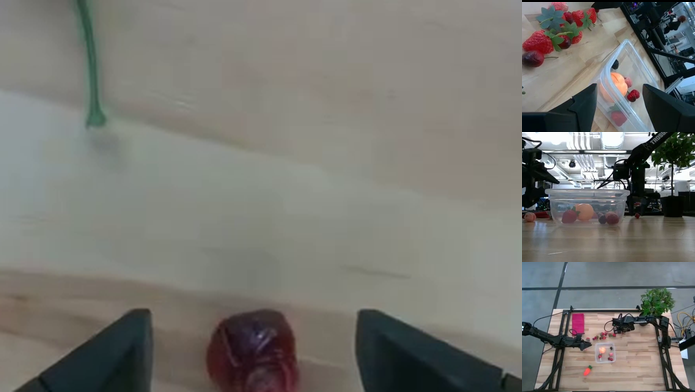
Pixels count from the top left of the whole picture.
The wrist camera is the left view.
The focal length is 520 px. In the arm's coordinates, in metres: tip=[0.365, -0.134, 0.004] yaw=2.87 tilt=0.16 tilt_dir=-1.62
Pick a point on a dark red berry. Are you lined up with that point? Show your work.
Dark red berry: at (254, 358)
Going straight down, the gripper lands at: (269, 319)
Offset right in the picture ≈ -0.003 m
Offset up in the picture ≈ -0.008 m
Picture right, in the arm's axes = (cos(yaw), sin(yaw)) = (cos(2.87), sin(2.87)) = (-0.963, 0.268)
Picture up, in the arm's axes = (-sin(yaw), cos(yaw)) = (-0.268, -0.963)
Move = offset right · picture right + offset up · picture up = -0.003 · (-0.963, 0.268) + (-0.008) · (-0.268, -0.963) = (0.005, 0.007) m
Target = tip + move = (0.365, -0.134) + (0.005, 0.007) = (0.370, -0.127) m
Length of the move = √(0.005² + 0.007²) = 0.009 m
Lined up (within 0.02 m)? 0.009 < 0.02, so yes
